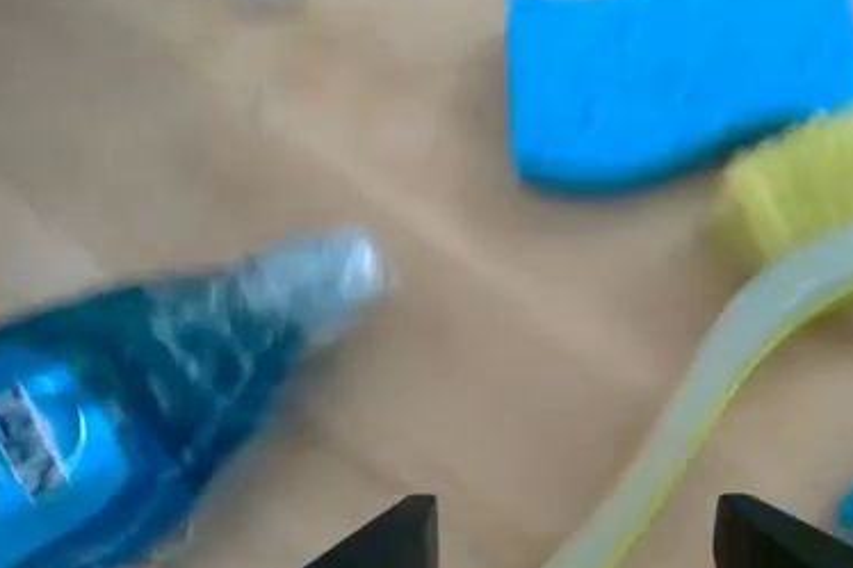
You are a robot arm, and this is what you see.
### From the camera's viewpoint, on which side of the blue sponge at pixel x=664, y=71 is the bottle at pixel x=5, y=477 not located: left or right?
right

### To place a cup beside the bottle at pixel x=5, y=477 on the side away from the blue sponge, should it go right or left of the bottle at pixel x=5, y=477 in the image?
left

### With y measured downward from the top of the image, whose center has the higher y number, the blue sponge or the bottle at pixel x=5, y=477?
the bottle

